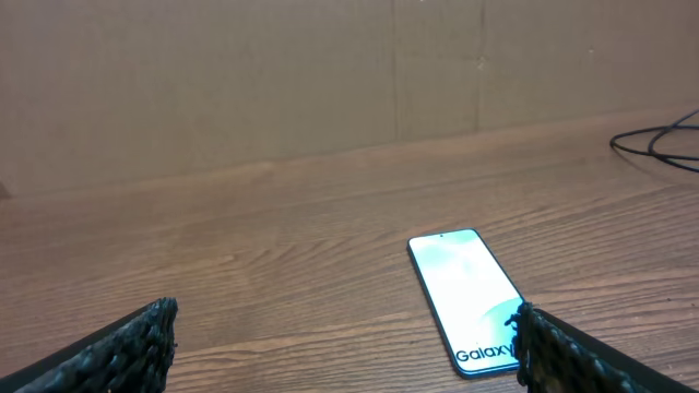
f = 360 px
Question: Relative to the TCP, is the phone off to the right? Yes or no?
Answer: yes

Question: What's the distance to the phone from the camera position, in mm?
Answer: 304 mm

